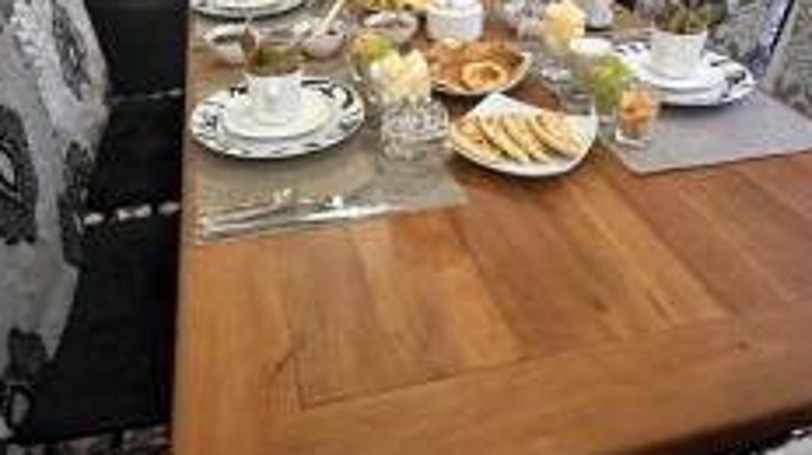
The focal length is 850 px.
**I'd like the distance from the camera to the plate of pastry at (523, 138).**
1.132m

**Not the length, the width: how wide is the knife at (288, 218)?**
0.021m

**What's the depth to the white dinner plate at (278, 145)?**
1.138m

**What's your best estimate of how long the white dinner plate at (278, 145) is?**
0.239m

